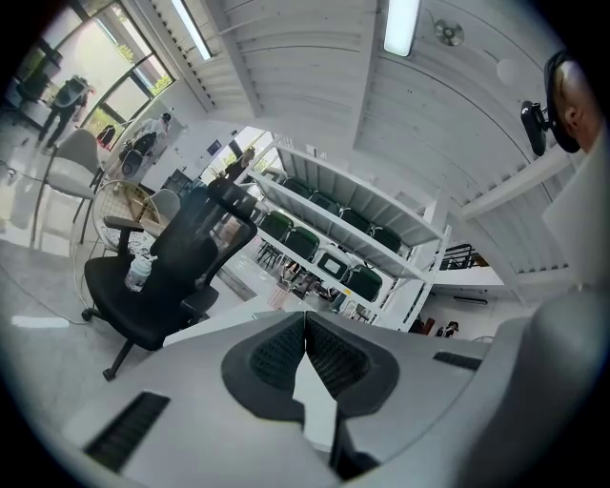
**Question:** Please tell me the depth of pixel (391, 254) as seen from the camera.
(A) 1.09 m
(B) 0.65 m
(C) 0.23 m
(D) 0.39 m
**Answer:** A

**Question:** How big is the depth gap between pixel (243, 132) and pixel (324, 229)?
(A) 4.87 m
(B) 1.84 m
(C) 1.13 m
(D) 2.99 m
**Answer:** D

**Question:** In this picture, how far from the camera is pixel (379, 253)?
(A) 2.06 m
(B) 1.29 m
**Answer:** B

**Question:** Which is the far one, pixel (297, 170) or pixel (332, 137)?
(A) pixel (332, 137)
(B) pixel (297, 170)
**Answer:** A

**Question:** Could you estimate how far pixel (173, 232) is from the camera?
(A) 0.16 m
(B) 0.72 m
(C) 0.44 m
(D) 0.27 m
**Answer:** B

